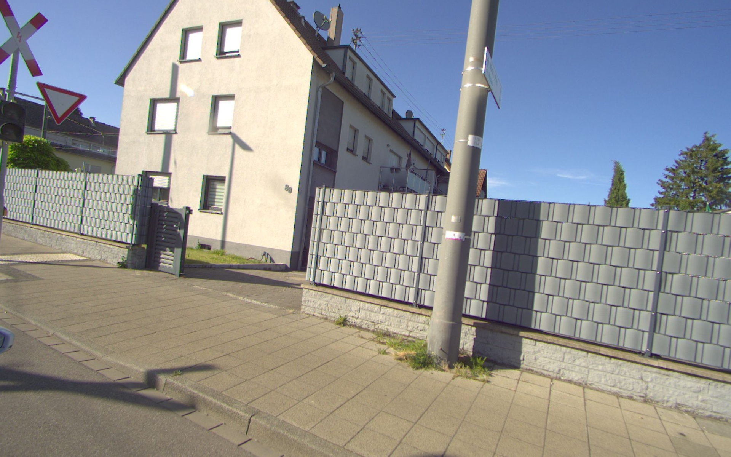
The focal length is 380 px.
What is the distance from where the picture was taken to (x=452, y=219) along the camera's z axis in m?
4.14

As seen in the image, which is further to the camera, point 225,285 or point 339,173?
point 339,173

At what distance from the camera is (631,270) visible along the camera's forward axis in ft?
12.8

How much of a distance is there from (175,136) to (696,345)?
54.2 feet

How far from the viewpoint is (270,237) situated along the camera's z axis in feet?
42.6

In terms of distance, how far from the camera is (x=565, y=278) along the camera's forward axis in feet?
13.7

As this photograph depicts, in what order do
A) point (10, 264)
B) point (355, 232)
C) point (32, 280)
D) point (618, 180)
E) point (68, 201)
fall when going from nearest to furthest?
point (355, 232) < point (32, 280) < point (10, 264) < point (68, 201) < point (618, 180)

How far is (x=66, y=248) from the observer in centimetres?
919

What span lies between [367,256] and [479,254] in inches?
61.1

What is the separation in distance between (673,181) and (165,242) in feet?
199

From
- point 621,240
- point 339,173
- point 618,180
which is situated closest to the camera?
point 621,240

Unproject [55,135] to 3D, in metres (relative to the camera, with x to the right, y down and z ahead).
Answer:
(-36.25, -11.54, 43.75)

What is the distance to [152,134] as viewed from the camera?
15.6 m

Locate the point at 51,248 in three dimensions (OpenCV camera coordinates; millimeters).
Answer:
(-8006, 237, 9537)

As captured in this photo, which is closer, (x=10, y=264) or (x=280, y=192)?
(x=10, y=264)

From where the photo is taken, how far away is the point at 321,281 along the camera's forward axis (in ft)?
18.7

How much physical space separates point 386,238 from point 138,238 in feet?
19.1

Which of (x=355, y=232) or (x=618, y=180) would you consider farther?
(x=618, y=180)

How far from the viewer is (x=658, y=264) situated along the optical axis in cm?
377

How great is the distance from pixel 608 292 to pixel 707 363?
1004 millimetres

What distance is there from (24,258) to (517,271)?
980cm

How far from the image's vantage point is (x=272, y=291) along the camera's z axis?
290 inches

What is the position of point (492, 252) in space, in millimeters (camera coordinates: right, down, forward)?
(1523, 160, 4549)
